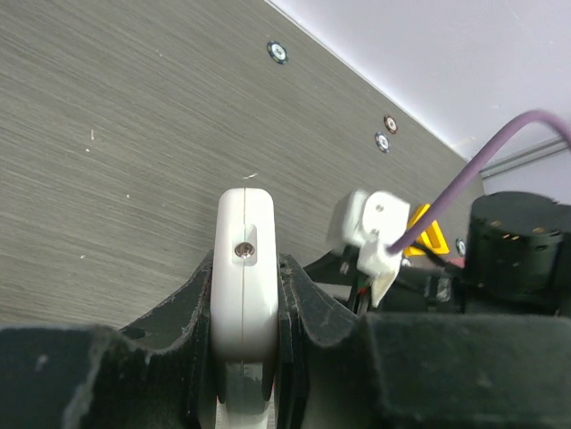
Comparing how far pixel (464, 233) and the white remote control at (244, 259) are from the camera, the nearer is the white remote control at (244, 259).
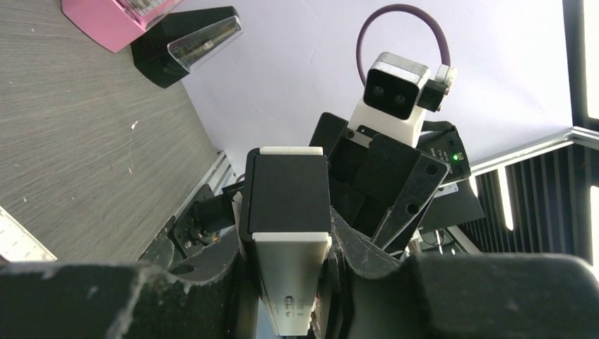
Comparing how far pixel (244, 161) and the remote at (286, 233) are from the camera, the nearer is the remote at (286, 233).
